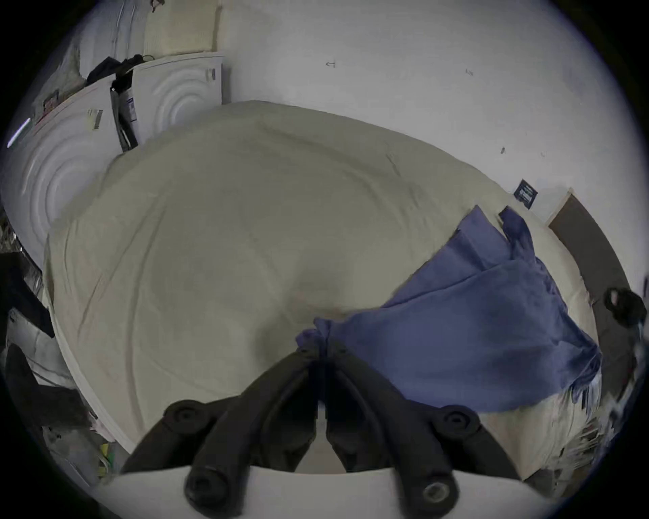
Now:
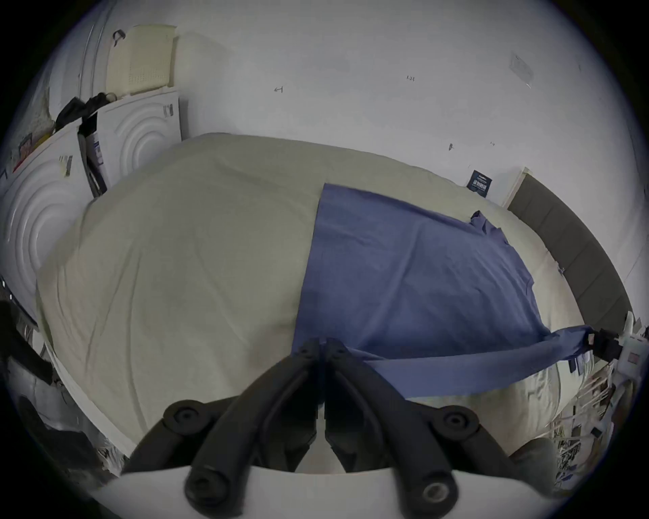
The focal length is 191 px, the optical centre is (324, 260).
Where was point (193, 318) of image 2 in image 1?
[219, 292]
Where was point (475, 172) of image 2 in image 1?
[522, 182]
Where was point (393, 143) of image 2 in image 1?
[446, 136]
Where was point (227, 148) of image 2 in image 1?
[273, 115]
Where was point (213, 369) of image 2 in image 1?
[238, 368]
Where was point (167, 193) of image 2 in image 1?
[204, 147]
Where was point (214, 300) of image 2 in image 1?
[251, 271]
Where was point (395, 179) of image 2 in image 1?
[451, 172]
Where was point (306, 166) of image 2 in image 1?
[361, 141]
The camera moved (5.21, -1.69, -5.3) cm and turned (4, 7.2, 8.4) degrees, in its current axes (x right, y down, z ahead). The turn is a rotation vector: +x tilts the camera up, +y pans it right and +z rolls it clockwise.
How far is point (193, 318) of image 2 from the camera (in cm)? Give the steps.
Same point in image 1: (219, 292)
Lens distortion: too large to triangulate
Depth ≈ 19.1 cm
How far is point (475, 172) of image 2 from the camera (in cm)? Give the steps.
Same point in image 1: (522, 182)
Lens distortion: too large to triangulate
Depth ≈ 86.5 cm
